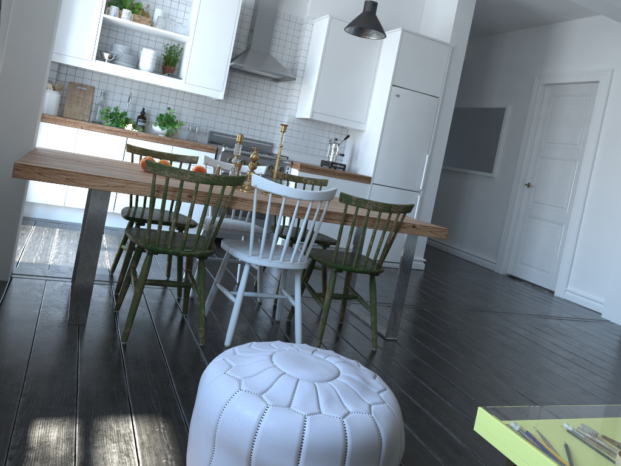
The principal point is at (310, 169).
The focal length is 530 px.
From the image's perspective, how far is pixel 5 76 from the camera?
277 centimetres

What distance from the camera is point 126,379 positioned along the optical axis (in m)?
2.05

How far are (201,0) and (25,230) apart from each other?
2.49 metres

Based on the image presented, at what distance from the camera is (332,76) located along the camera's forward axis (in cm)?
536

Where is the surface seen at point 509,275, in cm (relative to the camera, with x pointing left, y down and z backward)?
(-250, 133, -672)

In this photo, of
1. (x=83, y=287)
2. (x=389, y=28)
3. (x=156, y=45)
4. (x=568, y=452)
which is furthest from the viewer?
(x=568, y=452)

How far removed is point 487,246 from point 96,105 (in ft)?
16.1

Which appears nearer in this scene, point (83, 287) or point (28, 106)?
point (83, 287)

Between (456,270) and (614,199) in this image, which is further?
(456,270)

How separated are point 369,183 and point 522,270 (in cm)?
243

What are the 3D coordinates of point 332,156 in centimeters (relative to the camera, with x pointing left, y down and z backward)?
(-22, -14, -554)

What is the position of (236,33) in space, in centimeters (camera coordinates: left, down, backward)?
(75, -139, -547)

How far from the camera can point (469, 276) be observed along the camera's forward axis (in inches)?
232

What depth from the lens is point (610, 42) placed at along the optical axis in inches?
224

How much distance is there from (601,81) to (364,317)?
399 centimetres

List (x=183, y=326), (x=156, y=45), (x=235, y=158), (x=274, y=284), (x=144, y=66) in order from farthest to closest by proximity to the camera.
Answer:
1. (x=156, y=45)
2. (x=144, y=66)
3. (x=274, y=284)
4. (x=235, y=158)
5. (x=183, y=326)

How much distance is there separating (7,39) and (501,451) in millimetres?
2826

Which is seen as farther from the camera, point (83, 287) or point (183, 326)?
point (183, 326)

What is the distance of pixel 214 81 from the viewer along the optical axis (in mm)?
5052

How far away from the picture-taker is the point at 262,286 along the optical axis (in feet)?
11.1

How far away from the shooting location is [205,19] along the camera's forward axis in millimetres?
4958

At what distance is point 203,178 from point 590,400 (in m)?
2.32

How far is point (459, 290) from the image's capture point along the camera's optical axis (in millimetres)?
4997
